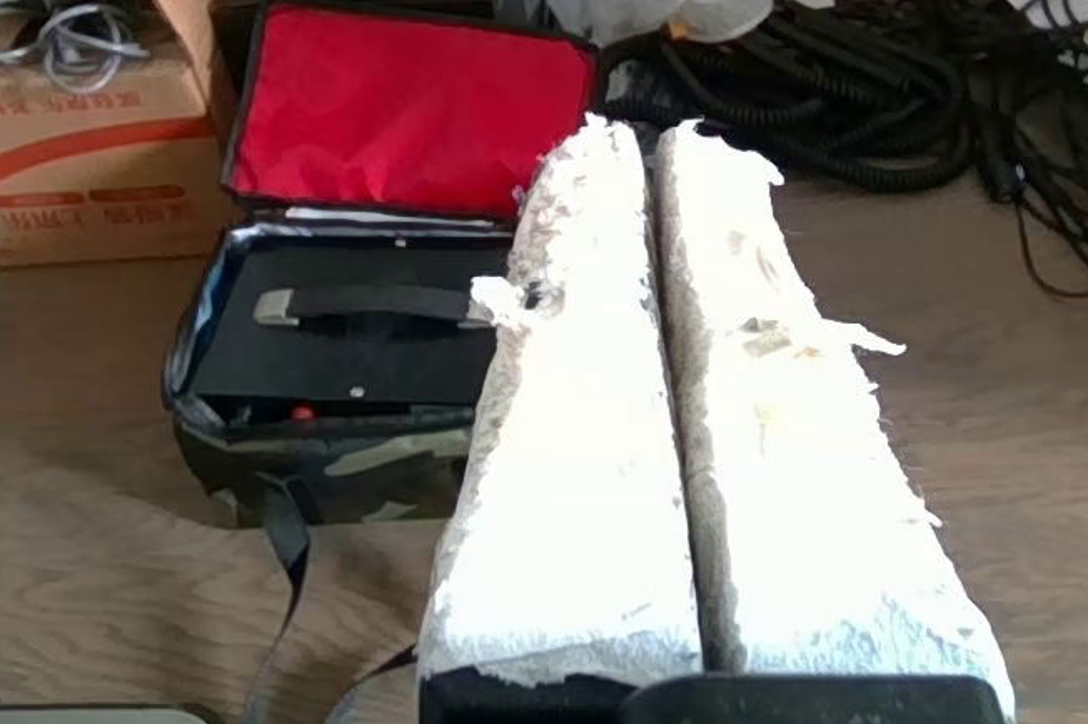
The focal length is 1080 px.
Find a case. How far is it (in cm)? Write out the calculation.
Location: (404, 109)
Edges: (305, 516), (435, 17)
Apparent size = √((435 − 305)² + (516 − 17)²) = 516 px
True size ≈ 41.5 cm
Depth = focal length × true size / apparent size = 1080 × 41.5 / 516 = 86.9 cm
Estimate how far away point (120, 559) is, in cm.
85.0
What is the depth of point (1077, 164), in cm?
103.4
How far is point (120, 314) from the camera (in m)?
1.04
